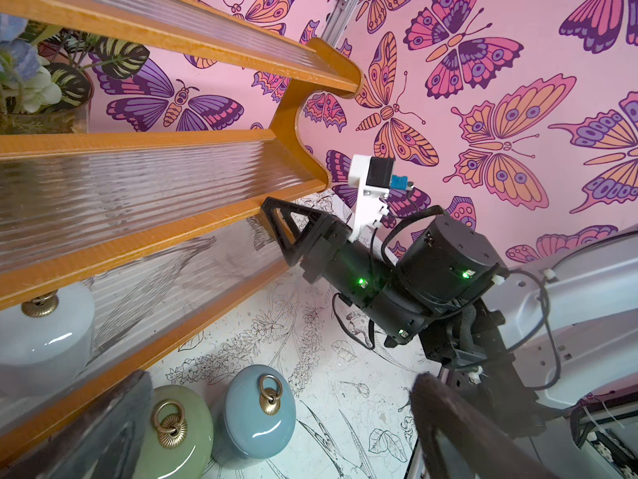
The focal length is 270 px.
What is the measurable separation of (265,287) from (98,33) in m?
0.37

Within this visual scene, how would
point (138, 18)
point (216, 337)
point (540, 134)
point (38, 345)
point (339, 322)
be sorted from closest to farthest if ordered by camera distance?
point (138, 18), point (38, 345), point (216, 337), point (339, 322), point (540, 134)

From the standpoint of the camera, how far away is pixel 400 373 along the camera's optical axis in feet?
1.62

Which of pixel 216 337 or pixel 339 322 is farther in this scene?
pixel 339 322

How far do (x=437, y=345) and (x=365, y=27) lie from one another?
743 millimetres

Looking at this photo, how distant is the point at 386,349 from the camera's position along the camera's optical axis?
0.51 m

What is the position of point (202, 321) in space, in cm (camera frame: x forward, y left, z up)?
(34.2, 15.7, -10.2)

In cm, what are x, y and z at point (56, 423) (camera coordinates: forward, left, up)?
(20.8, 23.1, -15.2)

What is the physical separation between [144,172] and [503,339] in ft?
1.27

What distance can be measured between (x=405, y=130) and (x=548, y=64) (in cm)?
26.6

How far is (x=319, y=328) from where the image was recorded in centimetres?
45.4

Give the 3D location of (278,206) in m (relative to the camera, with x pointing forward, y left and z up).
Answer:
(0.300, 0.047, 0.035)

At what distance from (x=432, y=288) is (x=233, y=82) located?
643mm

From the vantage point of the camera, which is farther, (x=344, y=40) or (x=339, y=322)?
(x=344, y=40)

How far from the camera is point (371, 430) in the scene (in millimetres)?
392

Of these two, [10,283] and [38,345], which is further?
[38,345]

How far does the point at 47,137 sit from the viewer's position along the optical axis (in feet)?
0.70

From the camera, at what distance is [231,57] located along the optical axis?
186mm

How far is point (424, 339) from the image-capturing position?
0.31 meters

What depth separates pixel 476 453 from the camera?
76 mm

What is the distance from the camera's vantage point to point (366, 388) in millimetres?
434

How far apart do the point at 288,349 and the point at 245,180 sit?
23.7 centimetres

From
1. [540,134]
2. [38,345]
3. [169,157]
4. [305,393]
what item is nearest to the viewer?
[38,345]
